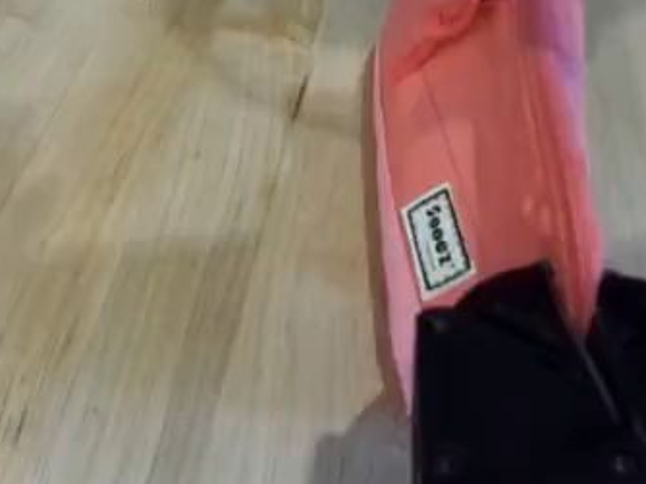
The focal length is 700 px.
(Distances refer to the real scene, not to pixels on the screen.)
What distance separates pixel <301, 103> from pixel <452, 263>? Roughly 128 mm
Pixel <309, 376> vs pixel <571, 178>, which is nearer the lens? Pixel <571, 178>
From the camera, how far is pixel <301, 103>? Roughly 318 mm
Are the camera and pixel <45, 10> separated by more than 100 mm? Yes
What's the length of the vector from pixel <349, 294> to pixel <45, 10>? Roughly 190 mm
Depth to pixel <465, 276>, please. Roughly 219 mm
